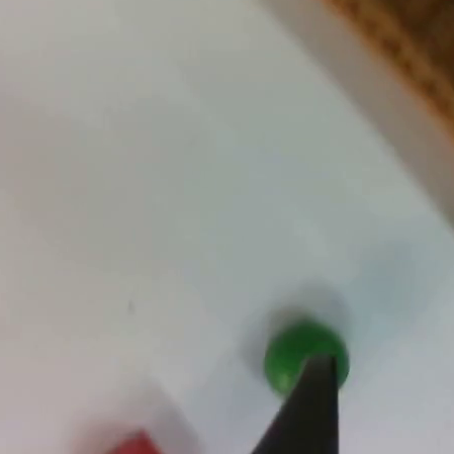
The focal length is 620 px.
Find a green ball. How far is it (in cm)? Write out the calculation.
Position in the image: (307, 338)
Edges: (264, 363), (345, 349)
Apparent span = sqrt((345 - 264)**2 + (363 - 349)**2) = 82 px
Real span ~ 4.3 cm
Depth = focal length * real span / apparent span = 620 * 4.3 / 82 = 32.5 cm
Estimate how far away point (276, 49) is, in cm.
33.3
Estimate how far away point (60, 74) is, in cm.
32.6
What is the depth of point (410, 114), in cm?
33.7
